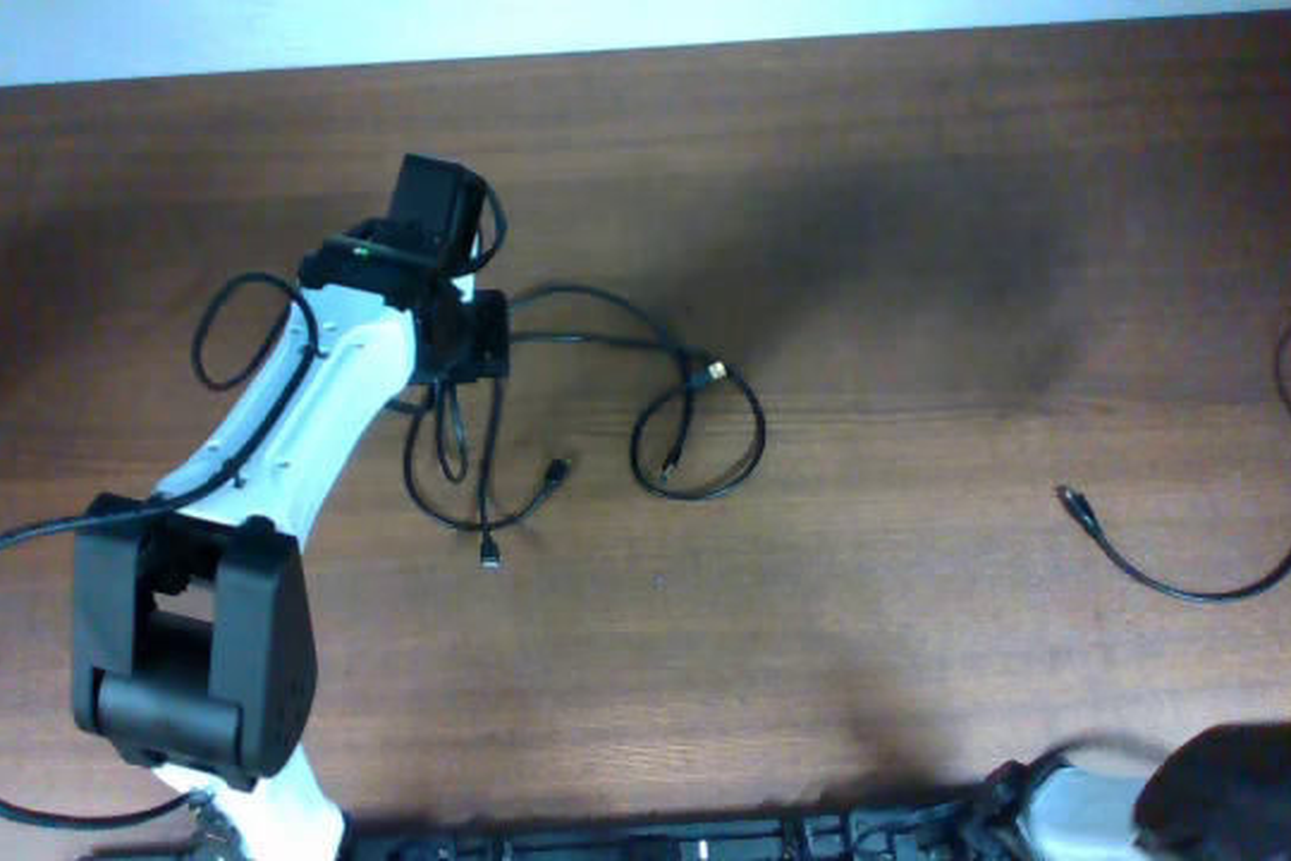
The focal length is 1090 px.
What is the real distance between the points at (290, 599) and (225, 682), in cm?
4.5
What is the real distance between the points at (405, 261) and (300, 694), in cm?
24.8
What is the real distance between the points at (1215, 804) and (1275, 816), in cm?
2.1
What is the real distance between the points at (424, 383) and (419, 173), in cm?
17.6
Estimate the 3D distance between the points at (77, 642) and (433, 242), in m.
0.317
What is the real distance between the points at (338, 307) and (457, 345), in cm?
16.5
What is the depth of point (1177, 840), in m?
0.455
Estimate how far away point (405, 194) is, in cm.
68.3
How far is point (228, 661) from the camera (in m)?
0.466
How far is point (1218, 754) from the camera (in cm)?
45.8
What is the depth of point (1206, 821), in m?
0.439
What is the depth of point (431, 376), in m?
0.799
